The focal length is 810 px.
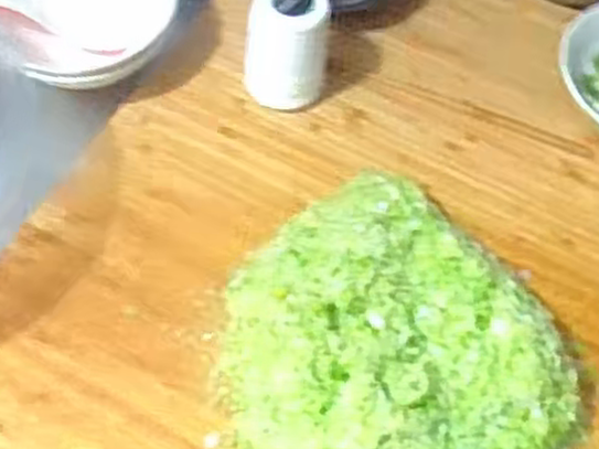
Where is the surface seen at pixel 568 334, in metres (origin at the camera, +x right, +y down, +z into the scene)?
(0.188, 0.077, 0.578)

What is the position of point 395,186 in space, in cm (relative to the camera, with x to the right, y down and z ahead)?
(7.0, -2.7, 59.5)

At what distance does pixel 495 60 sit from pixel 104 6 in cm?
33.4

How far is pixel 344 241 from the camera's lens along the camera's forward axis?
556 mm

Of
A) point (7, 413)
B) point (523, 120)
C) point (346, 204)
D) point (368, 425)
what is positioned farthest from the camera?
point (523, 120)

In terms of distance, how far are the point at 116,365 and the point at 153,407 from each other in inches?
1.57

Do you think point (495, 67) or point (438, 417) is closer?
point (438, 417)

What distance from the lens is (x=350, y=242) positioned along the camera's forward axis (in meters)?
0.550

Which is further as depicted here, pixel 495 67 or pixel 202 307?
pixel 495 67

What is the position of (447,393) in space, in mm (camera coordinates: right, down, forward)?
(90, 103, 501)

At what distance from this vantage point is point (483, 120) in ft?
2.198

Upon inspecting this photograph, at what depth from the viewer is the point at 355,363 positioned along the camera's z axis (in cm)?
48.6

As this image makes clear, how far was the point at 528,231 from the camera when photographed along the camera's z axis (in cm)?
63.4

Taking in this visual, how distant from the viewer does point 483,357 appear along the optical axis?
19.99 inches

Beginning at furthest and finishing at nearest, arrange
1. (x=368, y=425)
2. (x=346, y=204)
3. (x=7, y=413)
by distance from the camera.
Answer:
(x=346, y=204) > (x=7, y=413) > (x=368, y=425)

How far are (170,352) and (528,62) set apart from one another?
1.274 ft

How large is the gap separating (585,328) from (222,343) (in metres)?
0.257

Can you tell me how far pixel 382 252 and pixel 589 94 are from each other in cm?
24.9

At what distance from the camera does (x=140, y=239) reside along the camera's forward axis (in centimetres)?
59.6

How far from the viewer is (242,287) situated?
1.869 ft

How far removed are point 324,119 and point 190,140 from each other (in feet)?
0.373

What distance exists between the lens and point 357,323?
19.97 inches
